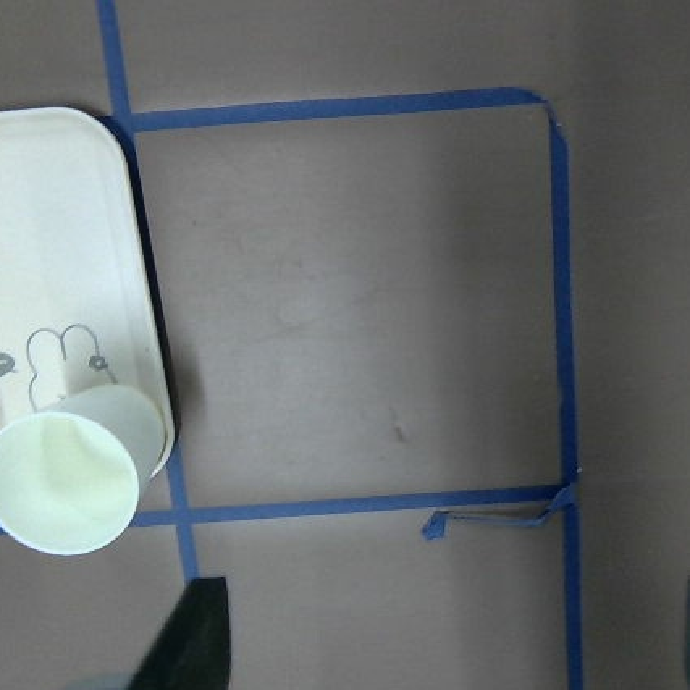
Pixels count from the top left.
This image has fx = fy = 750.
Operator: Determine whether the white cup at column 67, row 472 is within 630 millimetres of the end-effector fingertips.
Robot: Yes.
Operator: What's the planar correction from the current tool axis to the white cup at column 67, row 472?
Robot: Left by 210 millimetres, down by 59 millimetres.
